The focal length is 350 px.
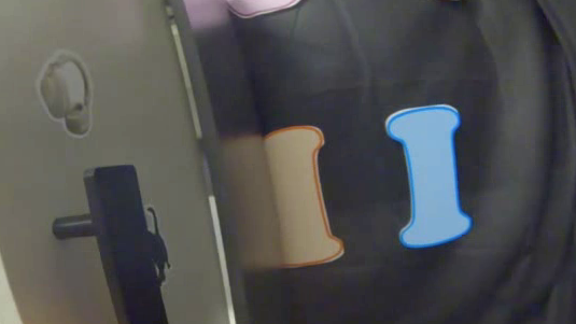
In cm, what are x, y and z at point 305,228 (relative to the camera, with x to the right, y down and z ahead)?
(3.2, 13.0, 59.1)

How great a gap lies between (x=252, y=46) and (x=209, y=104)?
34.6 cm

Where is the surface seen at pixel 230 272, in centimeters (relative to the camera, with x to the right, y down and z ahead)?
(-4.7, 11.1, 28.6)

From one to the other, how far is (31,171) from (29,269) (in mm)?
45

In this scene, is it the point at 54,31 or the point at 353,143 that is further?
the point at 353,143

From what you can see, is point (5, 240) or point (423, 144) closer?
point (5, 240)

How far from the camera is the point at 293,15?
58.6cm

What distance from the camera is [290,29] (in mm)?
587

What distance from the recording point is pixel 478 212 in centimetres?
56.1

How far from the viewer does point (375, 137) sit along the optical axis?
1.879ft

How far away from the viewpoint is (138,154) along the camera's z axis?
0.198 metres

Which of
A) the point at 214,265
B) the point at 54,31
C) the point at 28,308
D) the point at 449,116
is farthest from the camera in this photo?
the point at 449,116

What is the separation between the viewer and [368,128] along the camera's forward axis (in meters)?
0.574

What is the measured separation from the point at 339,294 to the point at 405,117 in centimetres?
37.0

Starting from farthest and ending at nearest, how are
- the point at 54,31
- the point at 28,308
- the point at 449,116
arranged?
1. the point at 449,116
2. the point at 54,31
3. the point at 28,308

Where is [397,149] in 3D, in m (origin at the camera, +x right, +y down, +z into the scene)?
(0.188, -0.029, 0.570)

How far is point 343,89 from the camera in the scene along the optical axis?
576 millimetres

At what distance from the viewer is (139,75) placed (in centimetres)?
22.4

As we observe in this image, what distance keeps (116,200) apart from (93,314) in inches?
2.60

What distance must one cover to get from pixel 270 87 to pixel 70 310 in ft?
1.739

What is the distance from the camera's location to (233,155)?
13.40 inches

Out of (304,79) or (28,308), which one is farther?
(304,79)

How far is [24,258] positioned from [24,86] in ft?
0.276
